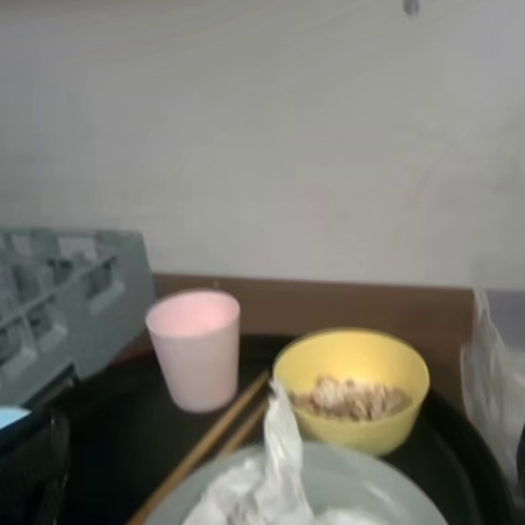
Prompt: A person stands in front of the camera, facing it. Which of their hands, right or left, is farther from the yellow bowl at (358, 355)?
Response: right

Prompt: If this image were projected onto a see-through screen, is the yellow bowl at (358, 355) on the right or left for viewers on the projector's side?
Response: right

Prompt: Would a gripper starting at the left edge of the image have less or more risk of hitting the pale grey plate at (350, 481) than one at the right edge?
Response: less

